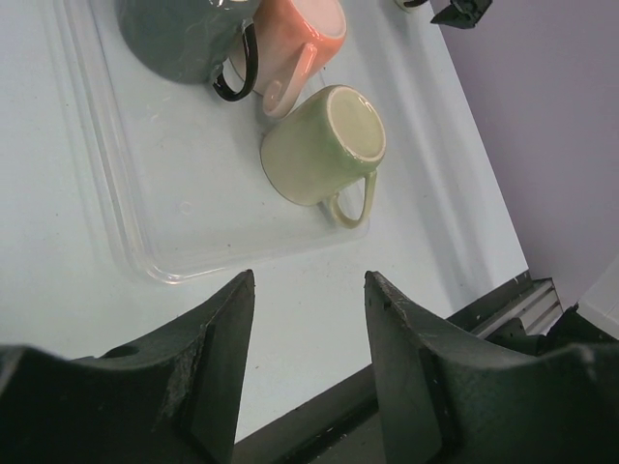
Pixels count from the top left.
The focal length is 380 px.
Question: Camera-to-point at (367, 143) range? (in centimeters) A rough figure will do.
Answer: 33 cm

Question: Distance from camera: which is greater, the point at (150, 236) or the point at (224, 93)?
Answer: the point at (224, 93)

Question: Which one is more in the foreground, the point at (67, 73) or the point at (399, 111)?
Answer: the point at (67, 73)

Question: Find the distance between the point at (147, 421) and the camera. (in centimeters) A rough figure will do.
Answer: 6 cm

Question: Judging from the image, how far is the point at (367, 143) from the point at (325, 418)? (in centimeters) A rough figure will do.
Answer: 24 cm

